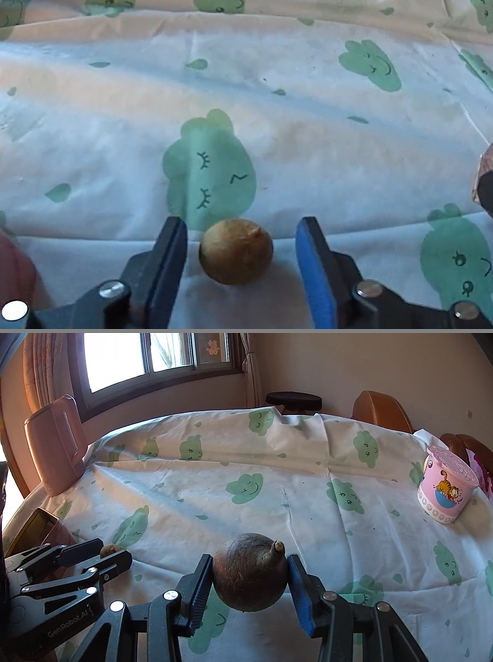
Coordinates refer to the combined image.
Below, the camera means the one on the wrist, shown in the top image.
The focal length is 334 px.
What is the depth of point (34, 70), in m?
0.193
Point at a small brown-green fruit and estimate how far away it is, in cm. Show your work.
Location: (235, 250)
Endpoints: (199, 252), (273, 252)
Apparent span = 273 - 199 = 74 px
Real span ≈ 2.6 cm
Depth = focal length * real span / apparent span = 334 * 2.6 / 74 = 11.7 cm
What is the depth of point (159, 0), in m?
0.247
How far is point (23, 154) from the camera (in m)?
0.153
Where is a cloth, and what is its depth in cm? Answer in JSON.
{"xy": [250, 74], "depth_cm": 20.5}
